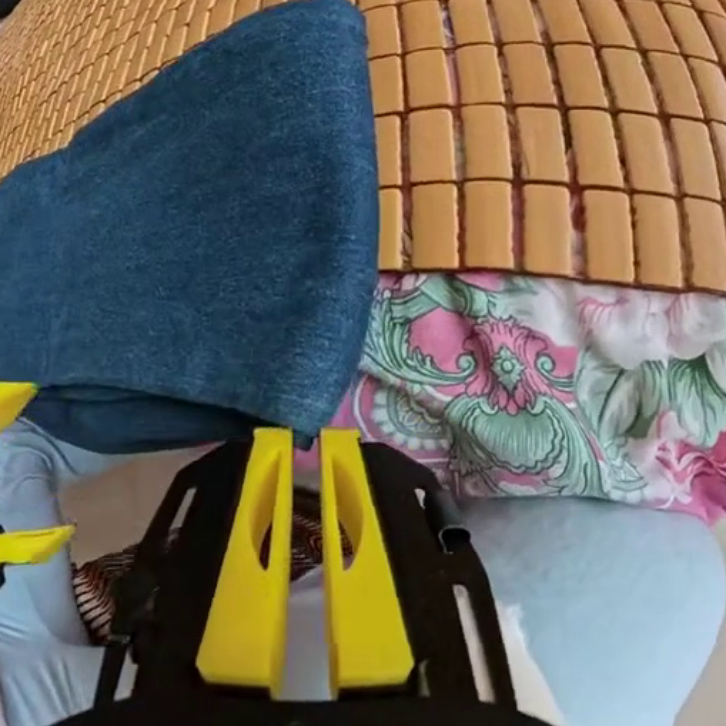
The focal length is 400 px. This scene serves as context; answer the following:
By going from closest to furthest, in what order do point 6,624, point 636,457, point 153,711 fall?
point 153,711 < point 636,457 < point 6,624

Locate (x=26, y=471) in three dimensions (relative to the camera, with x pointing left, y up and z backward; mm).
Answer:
(405, -116, -363)

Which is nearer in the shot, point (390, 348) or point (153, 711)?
point (153, 711)

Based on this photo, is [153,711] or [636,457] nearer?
[153,711]

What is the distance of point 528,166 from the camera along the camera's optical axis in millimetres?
155

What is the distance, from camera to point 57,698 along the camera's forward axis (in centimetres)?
16.3

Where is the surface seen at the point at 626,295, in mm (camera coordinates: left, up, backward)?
(-105, 30, -143)

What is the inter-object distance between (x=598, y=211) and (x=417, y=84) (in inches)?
3.95

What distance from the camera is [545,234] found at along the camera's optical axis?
15.3 centimetres

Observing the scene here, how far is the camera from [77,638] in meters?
0.24

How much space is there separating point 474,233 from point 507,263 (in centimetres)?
1.8

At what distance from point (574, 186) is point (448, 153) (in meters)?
0.05

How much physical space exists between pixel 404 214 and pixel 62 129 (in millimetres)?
377

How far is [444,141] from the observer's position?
166 millimetres

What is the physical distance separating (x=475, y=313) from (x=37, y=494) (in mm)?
501

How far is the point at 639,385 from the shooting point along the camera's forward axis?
0.461 feet

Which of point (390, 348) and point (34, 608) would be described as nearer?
point (390, 348)

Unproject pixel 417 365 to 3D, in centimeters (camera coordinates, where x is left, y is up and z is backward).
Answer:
(-2.3, -0.1, -17.0)

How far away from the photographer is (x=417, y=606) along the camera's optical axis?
63mm

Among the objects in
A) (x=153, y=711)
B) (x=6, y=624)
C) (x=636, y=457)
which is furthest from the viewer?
(x=6, y=624)

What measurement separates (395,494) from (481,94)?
6.90 inches

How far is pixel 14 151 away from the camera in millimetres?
347

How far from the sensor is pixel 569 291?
0.497ft
